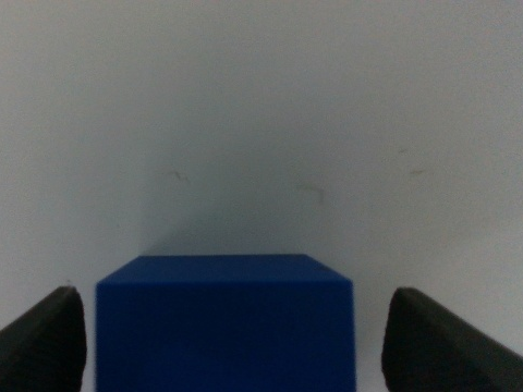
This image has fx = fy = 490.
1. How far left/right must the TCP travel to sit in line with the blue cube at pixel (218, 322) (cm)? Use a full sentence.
The lateral shift required before the jaws line up with the blue cube at pixel (218, 322) is 0.4 cm to the left.
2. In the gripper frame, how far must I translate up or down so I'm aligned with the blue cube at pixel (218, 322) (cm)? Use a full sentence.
Relative to where the jaws point in the wrist view, the blue cube at pixel (218, 322) is 0.7 cm up.
